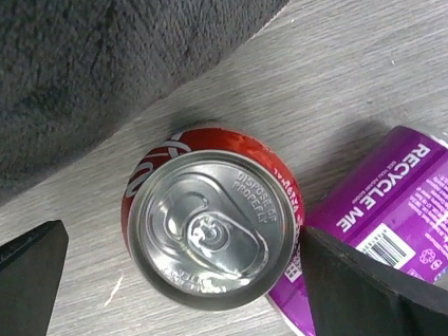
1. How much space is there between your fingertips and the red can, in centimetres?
The distance separating the red can from the fingertips is 2.4 cm.
